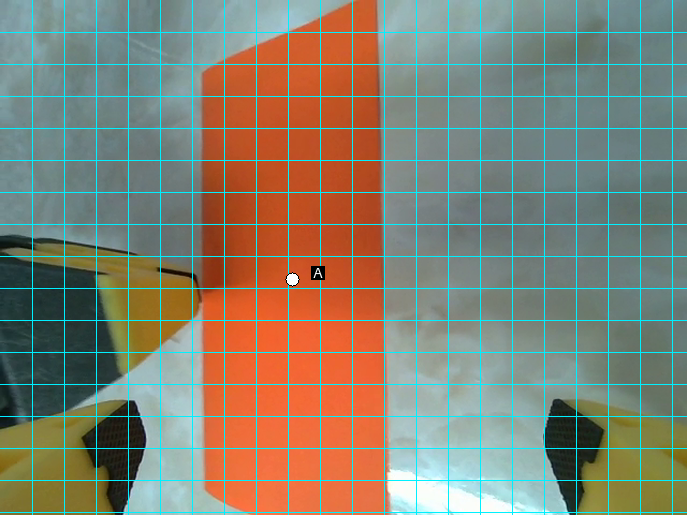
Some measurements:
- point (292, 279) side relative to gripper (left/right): left
